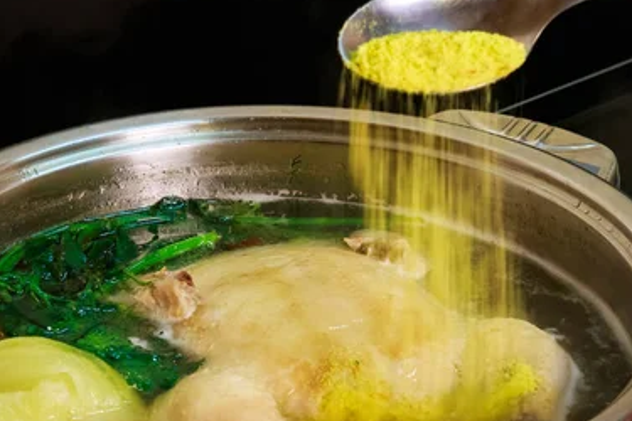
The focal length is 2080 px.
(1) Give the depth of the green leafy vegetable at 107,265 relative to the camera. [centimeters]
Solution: Depth: 76.3 cm.
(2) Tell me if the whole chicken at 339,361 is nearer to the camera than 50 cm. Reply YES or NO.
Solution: NO.
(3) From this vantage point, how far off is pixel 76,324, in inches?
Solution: Its depth is about 28.8 in.
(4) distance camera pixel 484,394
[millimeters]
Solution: I'd say 677 mm.
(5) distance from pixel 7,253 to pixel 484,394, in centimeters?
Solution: Somewhere around 18.5 cm.
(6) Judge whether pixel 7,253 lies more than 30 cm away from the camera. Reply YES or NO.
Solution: YES.
